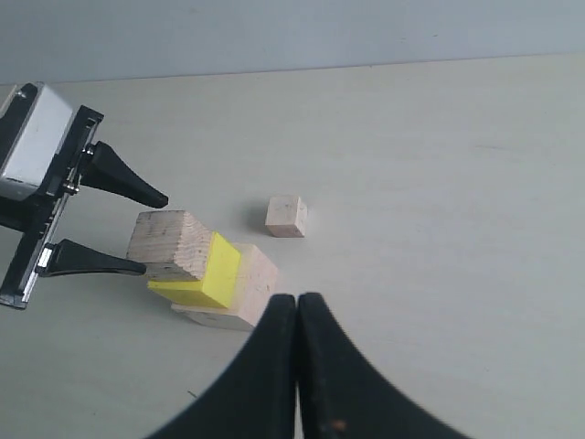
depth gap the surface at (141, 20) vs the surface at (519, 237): 22 cm
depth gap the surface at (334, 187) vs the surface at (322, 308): 48 cm
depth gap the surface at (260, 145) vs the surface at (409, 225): 14 cm
